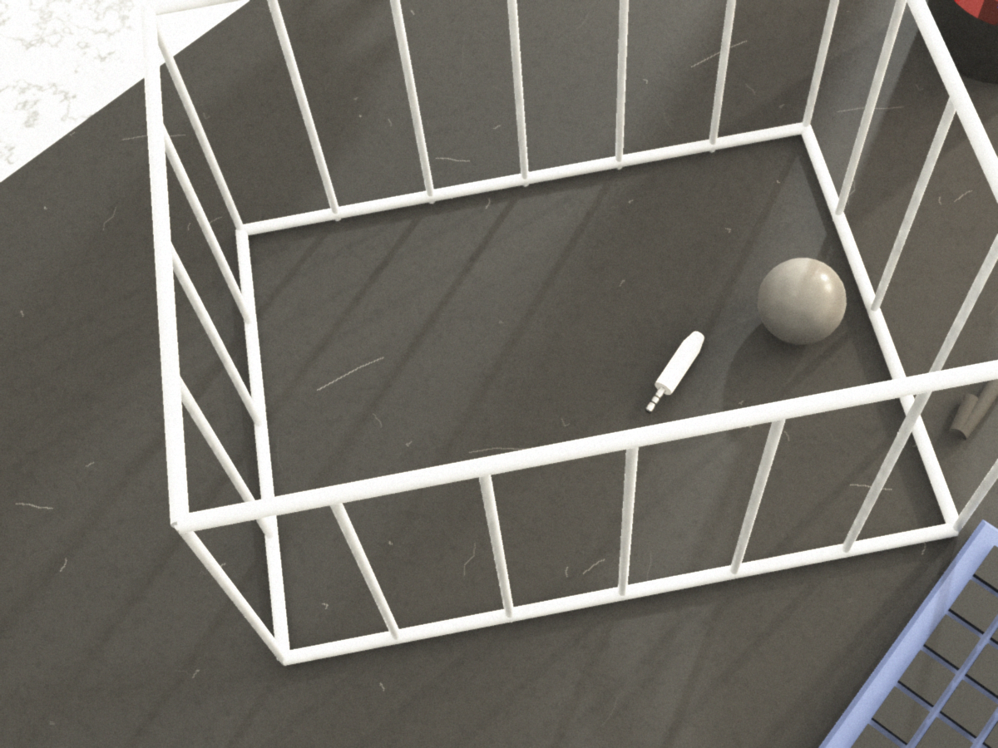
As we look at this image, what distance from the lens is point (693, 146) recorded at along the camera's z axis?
0.650 m

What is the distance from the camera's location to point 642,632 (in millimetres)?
540

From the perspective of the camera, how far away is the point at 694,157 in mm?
655

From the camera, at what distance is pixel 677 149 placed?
0.650m

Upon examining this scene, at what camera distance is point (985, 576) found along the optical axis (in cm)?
52.5

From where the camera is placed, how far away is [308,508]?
40.4 centimetres

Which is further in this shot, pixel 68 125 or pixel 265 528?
pixel 68 125

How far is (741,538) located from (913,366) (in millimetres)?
144

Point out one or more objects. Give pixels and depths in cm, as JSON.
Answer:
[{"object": "plug", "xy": [676, 368], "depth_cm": 58.8}]

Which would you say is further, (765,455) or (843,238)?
(843,238)

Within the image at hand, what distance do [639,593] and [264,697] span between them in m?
0.164

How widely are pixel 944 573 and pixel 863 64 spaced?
286mm

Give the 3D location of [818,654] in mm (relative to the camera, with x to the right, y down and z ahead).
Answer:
(133, 117, 531)

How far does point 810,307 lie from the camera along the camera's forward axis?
569 mm

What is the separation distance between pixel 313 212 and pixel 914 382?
13.34 inches

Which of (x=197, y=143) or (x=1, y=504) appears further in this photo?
(x=197, y=143)

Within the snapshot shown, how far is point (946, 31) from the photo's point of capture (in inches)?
25.95

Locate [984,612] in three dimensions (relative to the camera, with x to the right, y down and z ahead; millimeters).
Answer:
(197, 97, 518)
